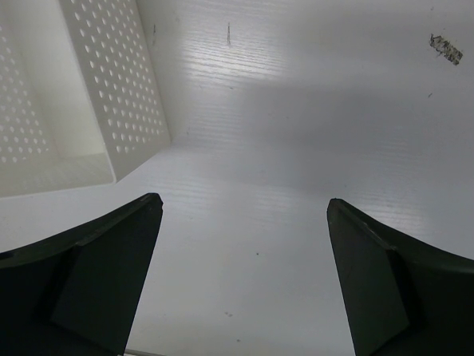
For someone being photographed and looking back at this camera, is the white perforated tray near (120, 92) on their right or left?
right
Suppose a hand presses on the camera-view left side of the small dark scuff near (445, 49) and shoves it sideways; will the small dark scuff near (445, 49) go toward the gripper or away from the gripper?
away from the gripper
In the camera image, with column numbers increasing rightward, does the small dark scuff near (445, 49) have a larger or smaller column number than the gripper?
larger
